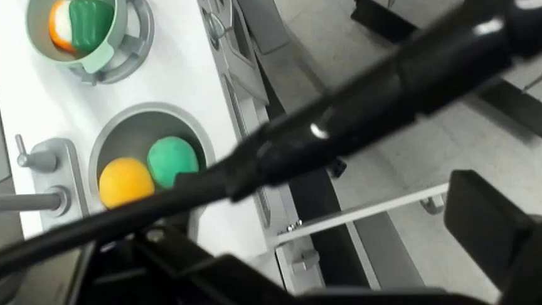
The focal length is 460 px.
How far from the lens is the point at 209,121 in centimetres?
53.1

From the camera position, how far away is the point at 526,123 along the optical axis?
1208 mm

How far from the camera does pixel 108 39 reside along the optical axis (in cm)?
47.8

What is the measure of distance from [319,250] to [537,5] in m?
0.879

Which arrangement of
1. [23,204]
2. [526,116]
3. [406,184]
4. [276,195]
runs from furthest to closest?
[406,184]
[526,116]
[276,195]
[23,204]

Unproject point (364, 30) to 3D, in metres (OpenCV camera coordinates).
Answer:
(0.282, -0.373, 1.413)

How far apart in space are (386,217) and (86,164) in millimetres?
439

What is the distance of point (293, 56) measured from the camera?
1.462 metres

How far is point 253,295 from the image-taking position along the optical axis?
89 mm

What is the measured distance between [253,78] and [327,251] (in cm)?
37.1

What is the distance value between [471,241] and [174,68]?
0.453m

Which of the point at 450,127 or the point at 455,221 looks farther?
the point at 450,127

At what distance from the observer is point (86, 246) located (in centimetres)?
10.5

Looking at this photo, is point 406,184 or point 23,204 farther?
point 406,184

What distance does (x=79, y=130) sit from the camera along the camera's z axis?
563 mm

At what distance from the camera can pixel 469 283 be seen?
4.264ft

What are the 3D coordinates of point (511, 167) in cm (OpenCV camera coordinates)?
(64.8, 4.1, 129.1)
